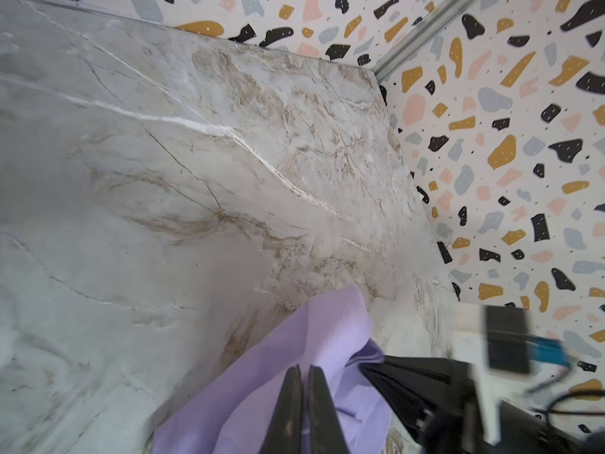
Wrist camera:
depth from camera for the spot at pixel (475, 72) It's 19.5 inches away.
The spot at pixel (256, 126) — depth? Its depth is about 12.9 inches.
Report the depth value at the spot at pixel (313, 385). Its depth is about 3.2 inches.
